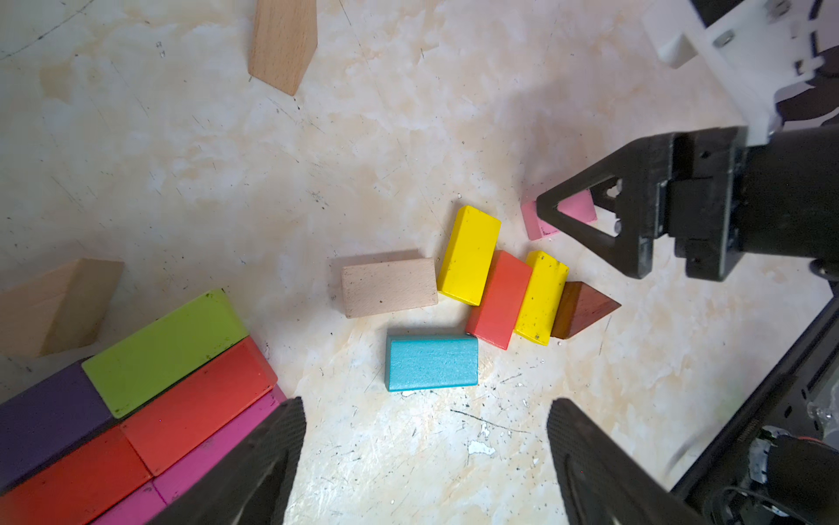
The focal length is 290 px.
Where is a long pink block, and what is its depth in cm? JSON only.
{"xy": [193, 465], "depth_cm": 14.4}
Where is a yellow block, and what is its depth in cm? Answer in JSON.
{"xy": [470, 250], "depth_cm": 20.3}
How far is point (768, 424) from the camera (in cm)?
28.9
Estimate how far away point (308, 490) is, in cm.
17.1
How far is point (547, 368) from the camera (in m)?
0.232
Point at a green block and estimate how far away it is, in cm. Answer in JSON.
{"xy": [150, 359], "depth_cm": 14.2}
